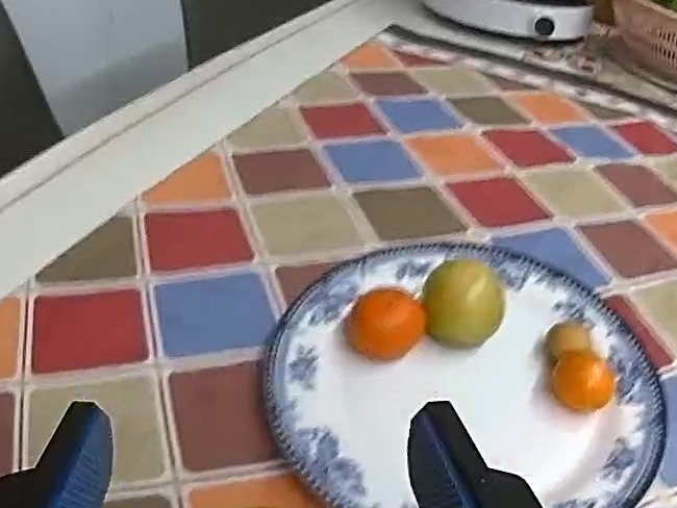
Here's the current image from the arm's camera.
[request] If the green-yellow apple were nudged toward the picture's centre line, which way would it travel, right or left?
[reply] left
[request] Sweeping the small brownish fruit at (566, 338) farther from the orange mandarin at (386, 323): fingers go on which side of the small brownish fruit at (566, 338), right or left, in the camera view?
[reply] left
[request] Which way should the camera pan to push the small brownish fruit at (566, 338) out of the frame as quickly as possible: left or right?
[reply] left
